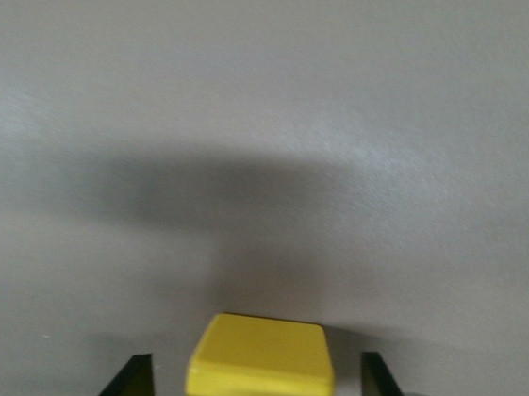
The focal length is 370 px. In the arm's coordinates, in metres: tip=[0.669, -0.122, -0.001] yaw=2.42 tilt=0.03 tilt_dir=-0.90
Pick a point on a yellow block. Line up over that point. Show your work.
Yellow block: pixel (258, 390)
Where the gripper would land: (257, 360)
Error right in the image ≈ 0.003 m
Error up in the image ≈ 0.010 m (measured parallel to the ground, though from here the point appears below the landing spot)
Image right, in the arm's axes = (cos(yaw), sin(yaw)) = (cos(2.42), sin(2.42)) = (-0.751, 0.661)
Image up, in the arm's axes = (-sin(yaw), cos(yaw)) = (-0.661, -0.751)
Move = error right × image right + error up × image up = 0.003 × (-0.751, 0.661) + 0.010 × (-0.661, -0.751) = (-0.009, -0.006) m
New position = tip + move = (0.669, -0.122) + (-0.009, -0.006) = (0.660, -0.128) m
Length of the move = √((-0.009)² + (-0.006)²) = 0.011 m
Lined up to begin with (within 0.02 m)? 0.011 < 0.02, so yes
